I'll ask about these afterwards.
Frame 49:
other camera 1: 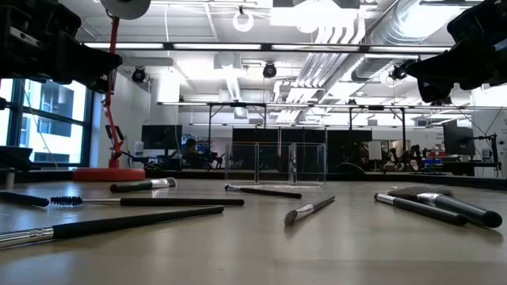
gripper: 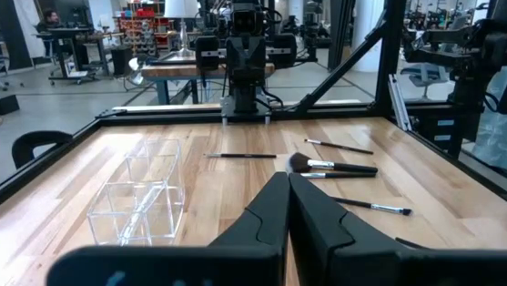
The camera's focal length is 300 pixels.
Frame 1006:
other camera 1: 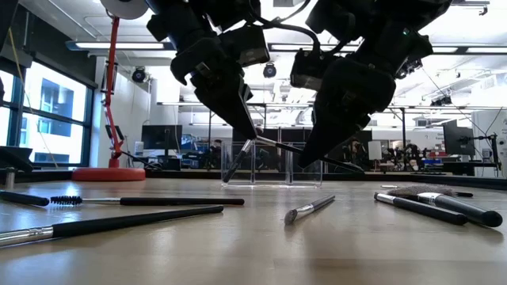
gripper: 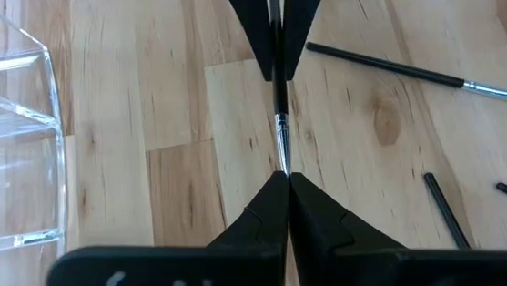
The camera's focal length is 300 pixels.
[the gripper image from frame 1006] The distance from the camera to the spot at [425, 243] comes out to 169 mm.
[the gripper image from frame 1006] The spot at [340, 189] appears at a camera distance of 177 mm.
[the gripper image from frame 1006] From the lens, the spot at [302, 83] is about 191 mm away.
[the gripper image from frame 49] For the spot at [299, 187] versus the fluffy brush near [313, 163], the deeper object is the fluffy brush near [313, 163].
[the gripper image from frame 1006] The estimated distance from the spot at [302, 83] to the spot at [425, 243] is 121 mm.
